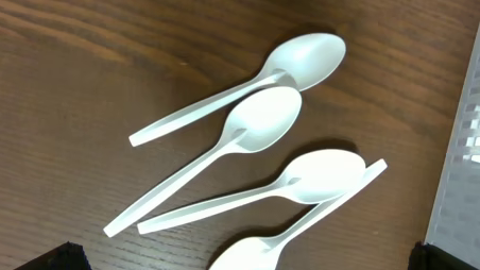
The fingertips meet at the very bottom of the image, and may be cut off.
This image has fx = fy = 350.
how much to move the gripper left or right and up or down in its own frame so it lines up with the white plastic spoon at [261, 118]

You'd move 1.3 cm right and 2.3 cm down.

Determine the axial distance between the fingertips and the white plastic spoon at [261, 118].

15.9 cm or so.

